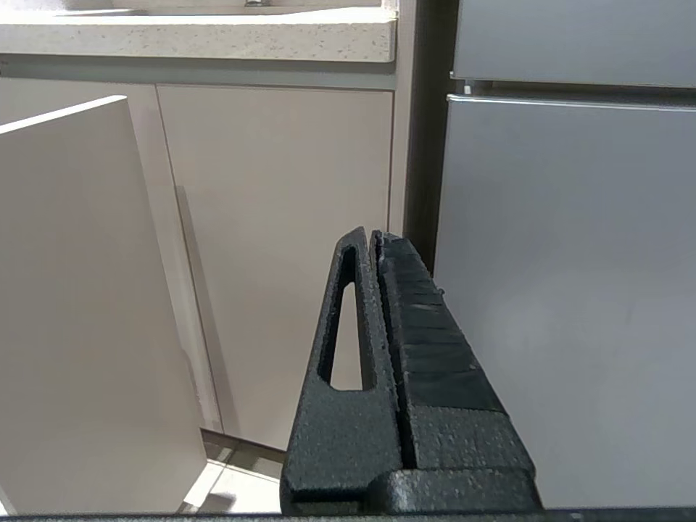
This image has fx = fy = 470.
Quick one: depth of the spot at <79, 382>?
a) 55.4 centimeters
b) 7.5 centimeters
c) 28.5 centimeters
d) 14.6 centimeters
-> a
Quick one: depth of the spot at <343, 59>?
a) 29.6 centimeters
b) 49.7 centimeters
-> b
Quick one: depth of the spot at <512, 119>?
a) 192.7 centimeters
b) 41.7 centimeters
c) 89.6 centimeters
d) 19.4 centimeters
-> b
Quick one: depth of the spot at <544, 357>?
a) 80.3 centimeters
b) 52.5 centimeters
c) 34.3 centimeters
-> b
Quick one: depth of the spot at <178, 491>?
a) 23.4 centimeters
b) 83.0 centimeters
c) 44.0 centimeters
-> b
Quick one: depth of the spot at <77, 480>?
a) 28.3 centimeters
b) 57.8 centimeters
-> b
